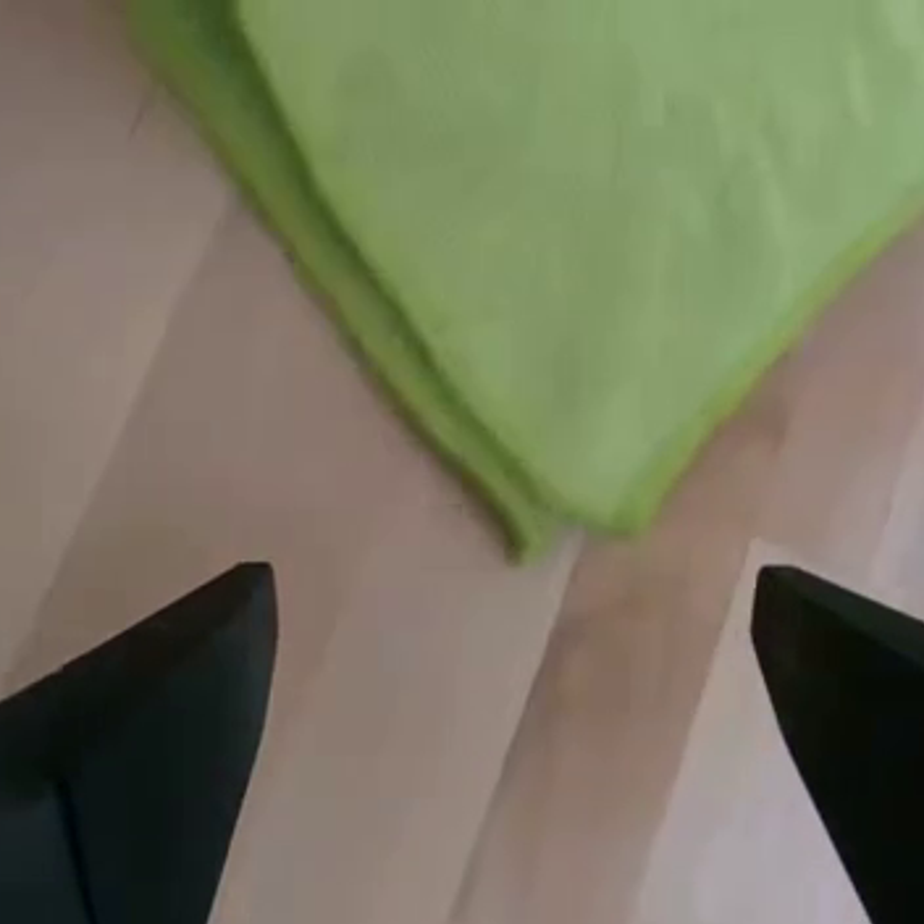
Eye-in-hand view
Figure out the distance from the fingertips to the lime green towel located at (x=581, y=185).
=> 10.5 centimetres
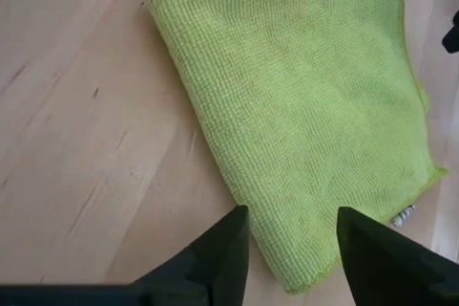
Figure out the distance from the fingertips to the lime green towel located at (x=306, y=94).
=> 7.7 centimetres
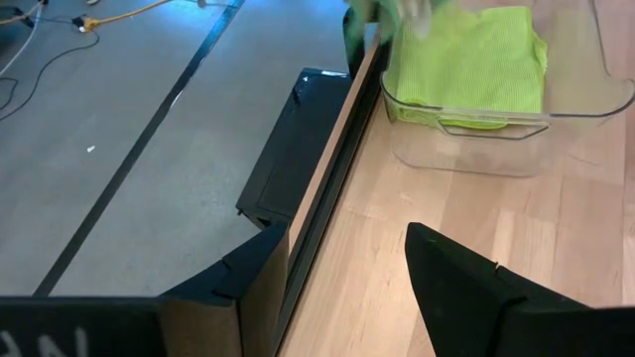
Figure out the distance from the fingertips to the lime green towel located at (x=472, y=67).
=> 31.7 centimetres
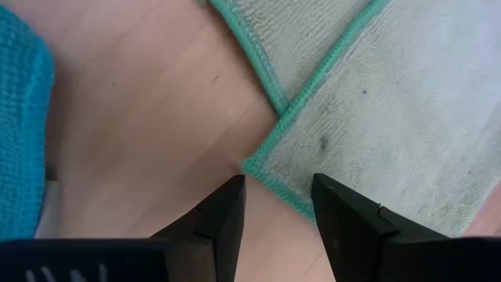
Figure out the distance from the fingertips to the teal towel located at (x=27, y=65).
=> 9.0 centimetres
